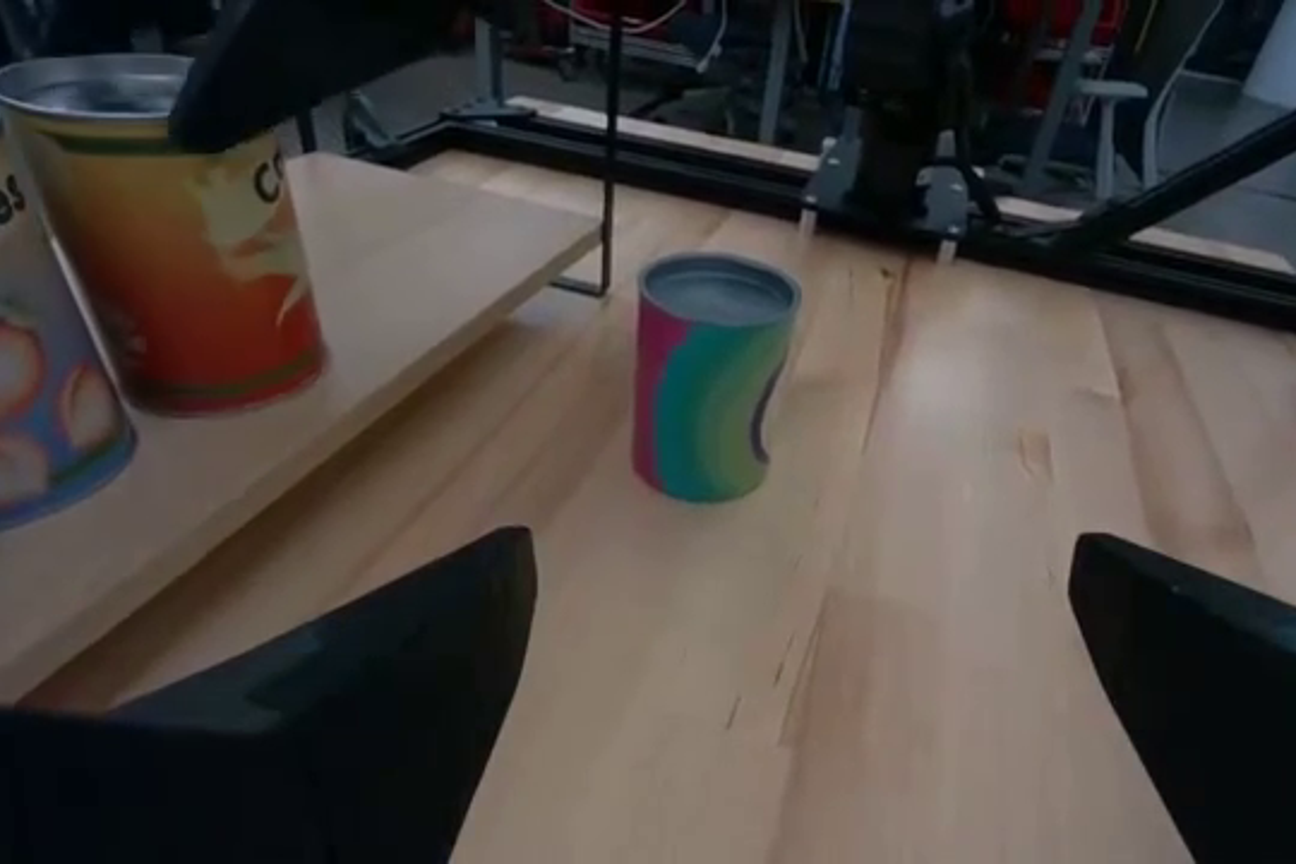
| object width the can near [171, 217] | 6.4 cm |
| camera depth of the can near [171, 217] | 21.8 cm |
